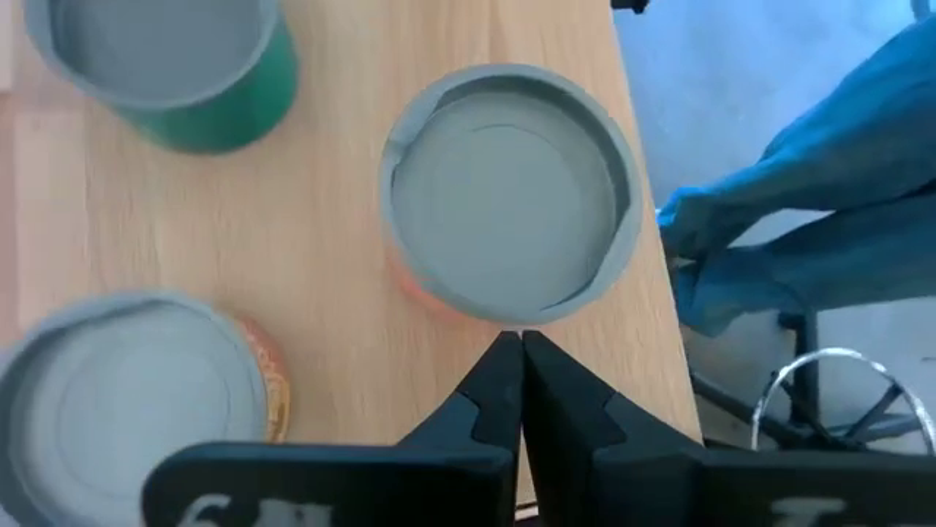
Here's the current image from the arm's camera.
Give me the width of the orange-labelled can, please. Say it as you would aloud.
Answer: Seven centimetres
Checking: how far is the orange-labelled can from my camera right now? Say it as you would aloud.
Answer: Thirteen centimetres
